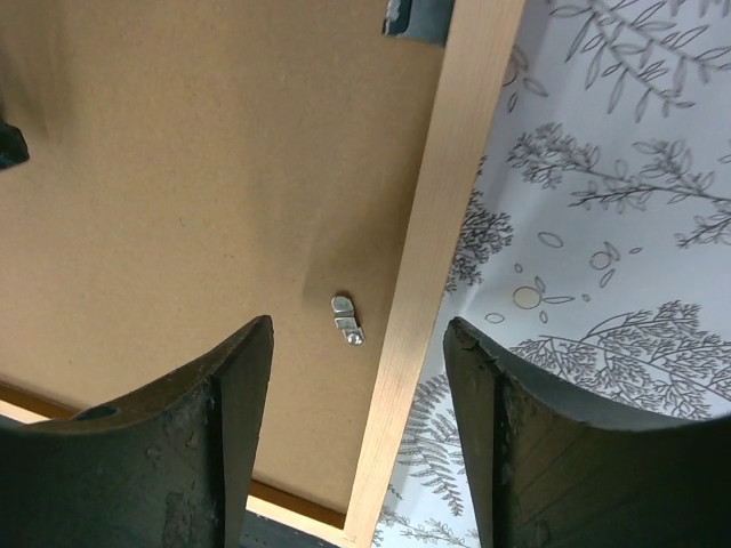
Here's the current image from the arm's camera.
<question>I need to know: is the point at (x=588, y=517) nearer the camera than the point at (x=224, y=497) is?</question>
<answer>Yes.</answer>
<question>Depth estimate for the point at (x=96, y=521), please.</question>
<answer>5.6 cm, roughly.</answer>
<question>How far into the scene is the point at (x=379, y=480), counting from the camera?</question>
<answer>The point at (x=379, y=480) sits about 19.0 cm away.</answer>
<question>distance camera the point at (x=121, y=23)</question>
<answer>Its depth is about 13.5 cm.</answer>
<question>distance from the point at (x=379, y=480) to the point at (x=488, y=407)?</question>
<answer>About 11.1 cm.</answer>
<question>Is the gap between the camera and the point at (x=306, y=61) smaller than 20 cm?</question>
<answer>Yes.</answer>
<question>Checking: how far is the point at (x=488, y=407) from my camera right now?</question>
<answer>The point at (x=488, y=407) sits about 9.9 cm away.</answer>
<question>Tell me the distance between the point at (x=121, y=23) and the point at (x=306, y=61).</question>
<answer>About 6.1 cm.</answer>
